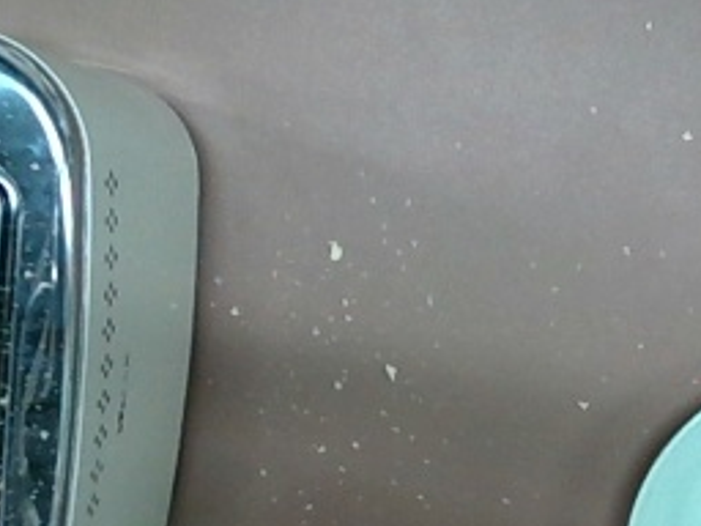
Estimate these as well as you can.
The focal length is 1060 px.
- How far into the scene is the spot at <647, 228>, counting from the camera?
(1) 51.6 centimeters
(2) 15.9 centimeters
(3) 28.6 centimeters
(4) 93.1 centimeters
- 1
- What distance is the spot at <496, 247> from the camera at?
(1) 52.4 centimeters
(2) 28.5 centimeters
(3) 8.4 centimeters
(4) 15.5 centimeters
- 1
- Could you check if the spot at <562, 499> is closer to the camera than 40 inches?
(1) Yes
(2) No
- 1
